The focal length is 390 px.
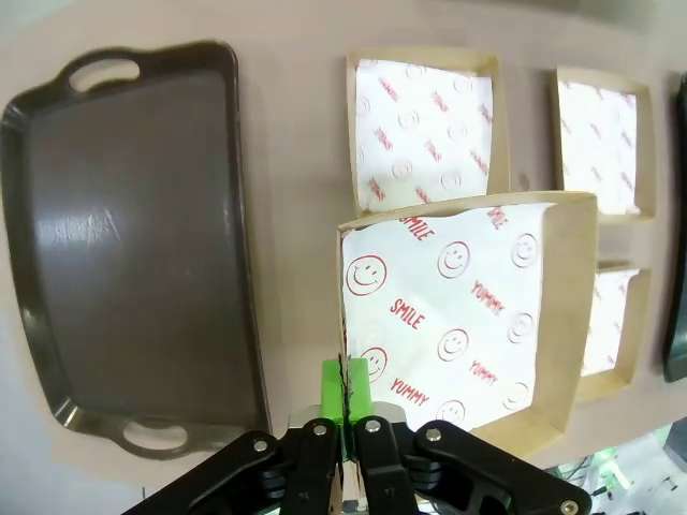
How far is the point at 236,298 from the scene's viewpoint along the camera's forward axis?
1.138 feet

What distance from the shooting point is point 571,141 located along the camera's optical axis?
31.8 centimetres

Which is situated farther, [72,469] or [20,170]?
[72,469]

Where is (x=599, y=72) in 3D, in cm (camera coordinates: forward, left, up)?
(28.6, -24.8, 18.4)

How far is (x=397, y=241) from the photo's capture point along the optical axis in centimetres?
14.9

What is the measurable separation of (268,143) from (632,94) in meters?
0.38

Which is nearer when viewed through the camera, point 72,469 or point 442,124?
point 442,124

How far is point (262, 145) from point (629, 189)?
375 mm

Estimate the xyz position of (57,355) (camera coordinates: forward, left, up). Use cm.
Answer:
(36.2, 33.7, -11.0)

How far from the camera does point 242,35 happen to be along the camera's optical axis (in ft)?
0.99

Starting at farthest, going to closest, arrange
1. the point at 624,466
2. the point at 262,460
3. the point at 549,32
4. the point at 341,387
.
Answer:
the point at 624,466 > the point at 549,32 > the point at 341,387 > the point at 262,460

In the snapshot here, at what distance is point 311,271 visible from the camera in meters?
0.35

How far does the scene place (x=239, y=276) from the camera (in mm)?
343

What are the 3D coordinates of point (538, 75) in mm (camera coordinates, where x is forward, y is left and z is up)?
(310, -187, 179)

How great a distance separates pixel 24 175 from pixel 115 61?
6.52 inches

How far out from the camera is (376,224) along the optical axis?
143 mm

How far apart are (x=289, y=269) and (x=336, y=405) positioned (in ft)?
0.77

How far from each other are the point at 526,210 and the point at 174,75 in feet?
1.02

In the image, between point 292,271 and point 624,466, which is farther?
point 624,466

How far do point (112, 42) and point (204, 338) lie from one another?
0.32 meters

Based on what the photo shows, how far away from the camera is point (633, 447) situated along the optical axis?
22.25 inches

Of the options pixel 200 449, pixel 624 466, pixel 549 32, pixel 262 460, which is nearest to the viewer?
pixel 262 460

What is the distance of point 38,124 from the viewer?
306 millimetres
